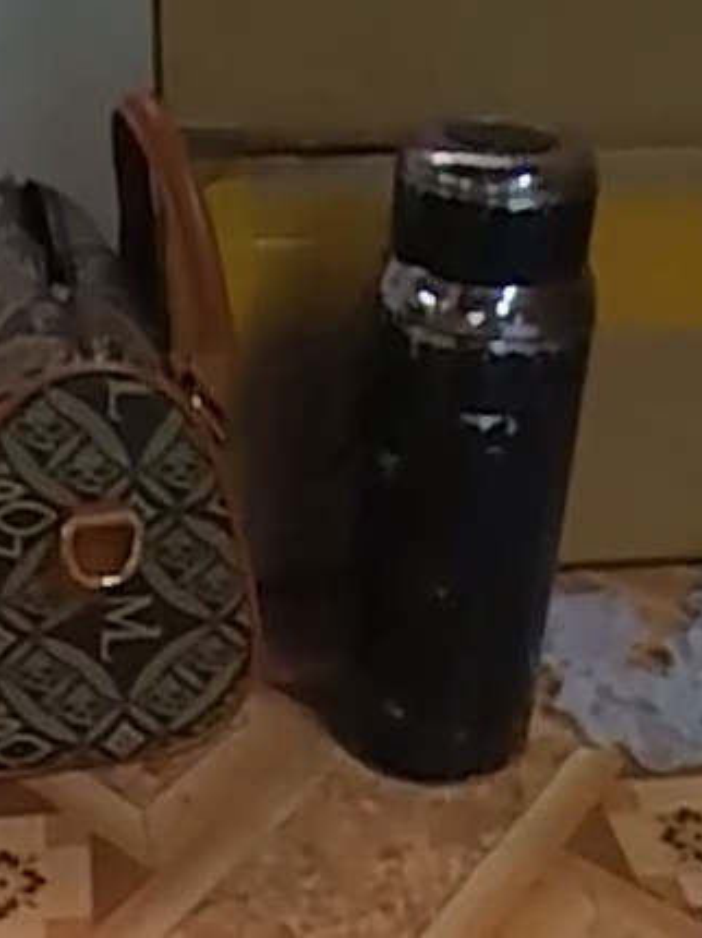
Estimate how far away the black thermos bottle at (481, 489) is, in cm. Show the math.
Edge pixels: (511, 121), (416, 780)
Real span ≈ 23.2 cm
Apparent span = √((511 − 416)² + (780 − 121)²) = 666 px
Focal length ≈ 1540 px
Distance = focal length × real span ÷ apparent span = 1540 × 23.2 ÷ 666 = 53.6 cm
